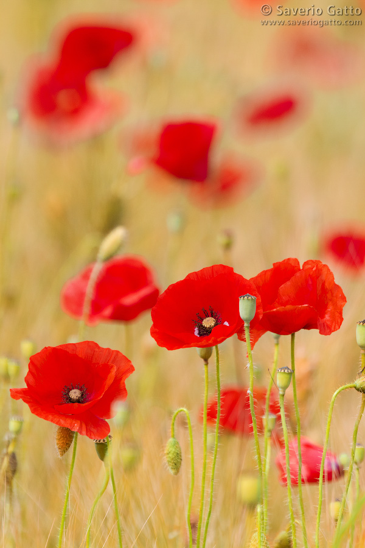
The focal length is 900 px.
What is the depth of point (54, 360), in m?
0.616
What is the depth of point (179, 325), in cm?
64.0
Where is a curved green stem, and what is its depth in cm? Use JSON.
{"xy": [252, 413], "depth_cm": 57.1}
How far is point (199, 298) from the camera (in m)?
0.644
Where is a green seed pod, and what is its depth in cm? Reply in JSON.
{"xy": [173, 456], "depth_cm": 61.5}
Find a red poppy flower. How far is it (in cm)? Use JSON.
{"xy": [76, 386], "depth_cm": 63.3}
